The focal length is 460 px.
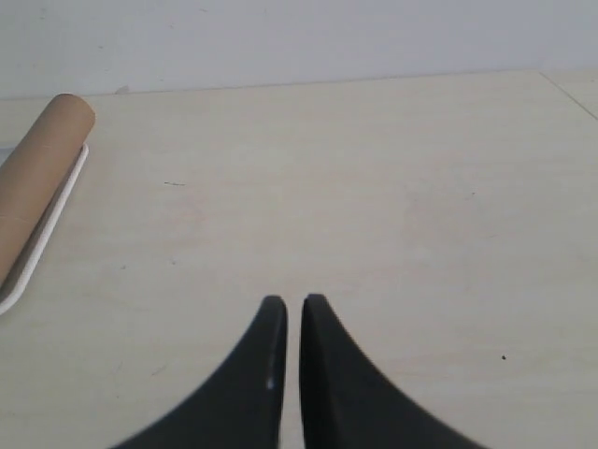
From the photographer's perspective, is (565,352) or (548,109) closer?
(565,352)

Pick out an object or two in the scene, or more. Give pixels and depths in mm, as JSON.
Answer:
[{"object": "tube", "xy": [37, 172], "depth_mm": 423}]

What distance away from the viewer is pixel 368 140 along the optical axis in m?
0.538

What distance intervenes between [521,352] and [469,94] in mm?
413

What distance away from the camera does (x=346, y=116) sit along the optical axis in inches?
23.30

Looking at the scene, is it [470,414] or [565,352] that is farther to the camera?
[565,352]

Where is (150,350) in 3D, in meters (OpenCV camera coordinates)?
(-0.100, 0.099, 0.316)

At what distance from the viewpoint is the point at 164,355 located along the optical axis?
312 mm

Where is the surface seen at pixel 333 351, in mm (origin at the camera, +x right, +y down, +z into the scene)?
(7, 28, 88)

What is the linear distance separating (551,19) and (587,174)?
29.0 cm

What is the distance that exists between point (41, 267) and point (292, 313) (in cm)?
21.8

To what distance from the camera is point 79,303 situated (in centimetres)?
35.3

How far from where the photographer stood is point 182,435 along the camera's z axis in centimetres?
6.0

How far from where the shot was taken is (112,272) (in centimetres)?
37.7

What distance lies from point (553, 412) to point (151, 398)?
239 millimetres

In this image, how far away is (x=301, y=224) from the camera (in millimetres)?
418

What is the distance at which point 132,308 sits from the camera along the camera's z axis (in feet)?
1.137

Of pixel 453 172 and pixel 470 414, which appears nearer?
pixel 470 414
